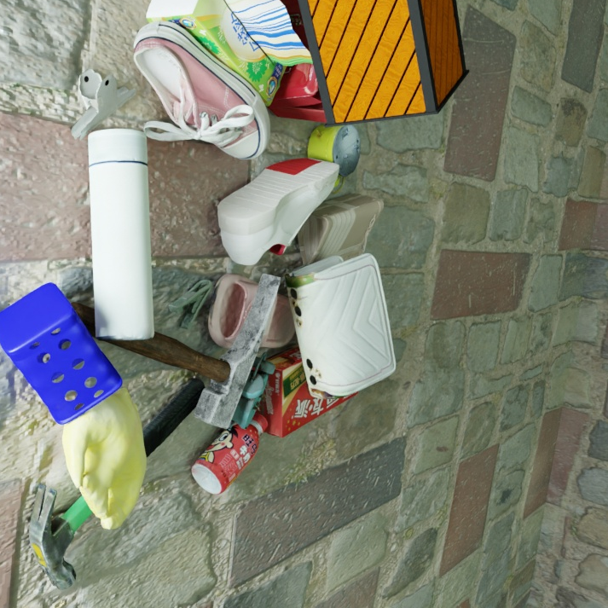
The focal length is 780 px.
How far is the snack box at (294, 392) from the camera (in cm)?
127.9
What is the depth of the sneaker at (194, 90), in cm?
94.3
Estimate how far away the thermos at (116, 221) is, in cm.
86.6
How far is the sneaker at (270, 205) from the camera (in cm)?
112.2
